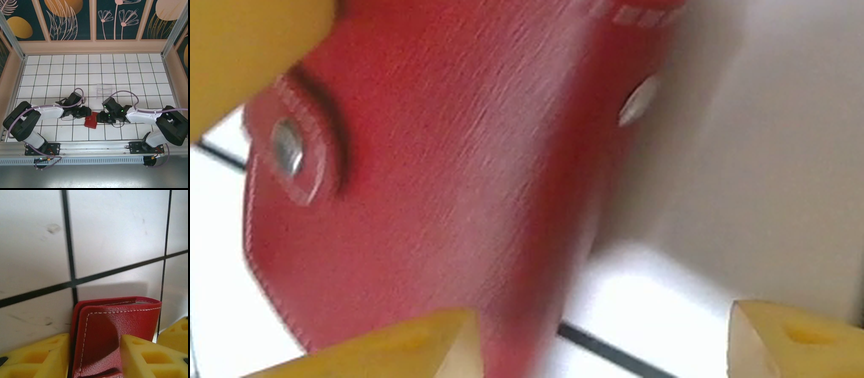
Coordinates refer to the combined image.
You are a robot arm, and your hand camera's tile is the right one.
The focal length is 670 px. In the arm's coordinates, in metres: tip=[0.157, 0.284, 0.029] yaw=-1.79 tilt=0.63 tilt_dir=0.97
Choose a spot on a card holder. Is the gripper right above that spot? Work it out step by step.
Card holder: at (453, 137)
Going straight down, the gripper lands at: (669, 281)
Gap right in the image ≈ -0.022 m
Gap up in the image ≈ 0.027 m
Image right, in the arm's axes = (cos(yaw), sin(yaw)) = (cos(-1.79), sin(-1.79)) = (-0.217, -0.976)
Image up, in the arm's axes = (-sin(yaw), cos(yaw)) = (0.976, -0.217)
Move = gap right × image right + gap up × image up = -0.022 × (-0.217, -0.976) + 0.027 × (0.976, -0.217) = (0.031, 0.016) m
Goal = tip + move = (0.157, 0.284) + (0.031, 0.016) = (0.188, 0.300) m
Distance to move = √(0.031² + 0.016²) = 0.035 m
Lined up (within 0.02 m)? 0.035 ≥ 0.02, so no
